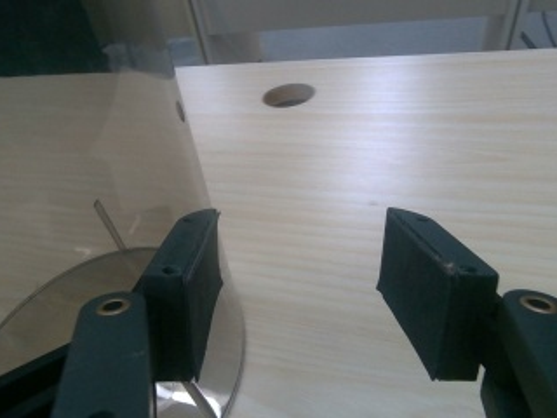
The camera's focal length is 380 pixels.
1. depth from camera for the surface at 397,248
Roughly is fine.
Roughly 10 centimeters from the viewpoint.
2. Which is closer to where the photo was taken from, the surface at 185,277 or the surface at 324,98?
Closer: the surface at 185,277
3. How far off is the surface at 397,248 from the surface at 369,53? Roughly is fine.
Roughly 218 centimeters in a straight line.
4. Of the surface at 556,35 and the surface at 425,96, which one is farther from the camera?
The surface at 556,35 is more distant.
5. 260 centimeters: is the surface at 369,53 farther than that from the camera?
No
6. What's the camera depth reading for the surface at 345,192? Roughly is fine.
24 centimeters or so.
